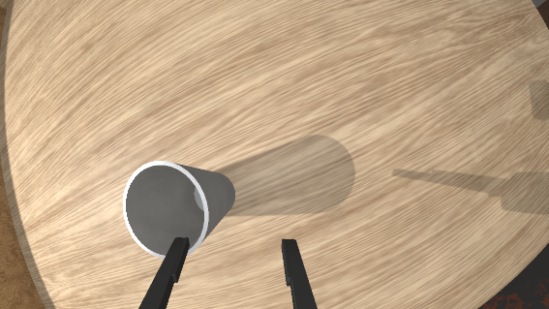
Compared with the fingertips, the spot at column 333, row 284 sits off to the side by 102 millimetres to the right.
In this image, the cup sits on the gripper's left.
The approach depth from the fingertips to the cup is about 107 millimetres.
The up/down move of the end effector in its own frame that lines it up with the spot at column 333, row 284 is 138 millimetres down.
To aim the arm at the spot at column 527, row 120, jog it 404 millimetres to the right and 64 millimetres up.
In the eye-in-hand camera, the up/down gap between the gripper's aim and the spot at column 51, row 234 is 164 millimetres down.
